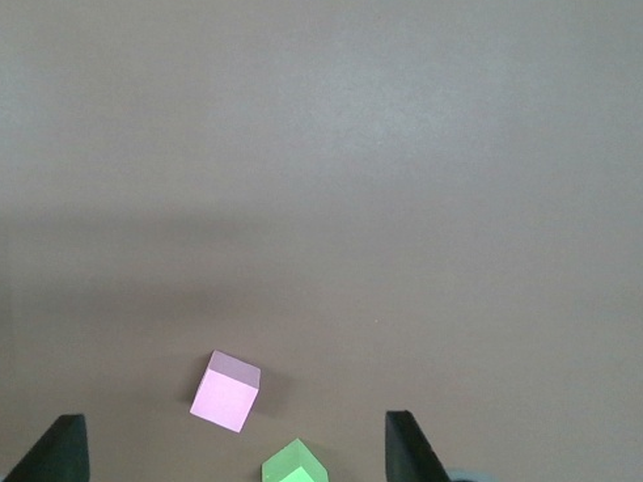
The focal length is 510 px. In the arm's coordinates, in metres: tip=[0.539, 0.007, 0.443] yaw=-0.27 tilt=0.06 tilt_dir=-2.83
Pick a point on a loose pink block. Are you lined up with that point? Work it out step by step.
Loose pink block: pixel (225, 393)
Going straight down, the gripper lands at: (277, 228)
Gap right in the image ≈ -0.060 m
Gap up in the image ≈ -0.183 m
Image right, in the arm's axes = (cos(yaw), sin(yaw)) = (cos(-0.27), sin(-0.27)) = (0.964, -0.267)
Image up, in the arm's axes = (-sin(yaw), cos(yaw)) = (0.267, 0.964)
Move = gap right × image right + gap up × image up = -0.060 × (0.964, -0.267) + (-0.183) × (0.267, 0.964) = (-0.107, -0.160) m
New position = tip + move = (0.539, 0.007) + (-0.107, -0.160) = (0.432, -0.153) m
Length of the move = √((-0.107)² + (-0.160)²) = 0.192 m
Lined up (within 0.02 m)? 0.192 ≥ 0.02, so no
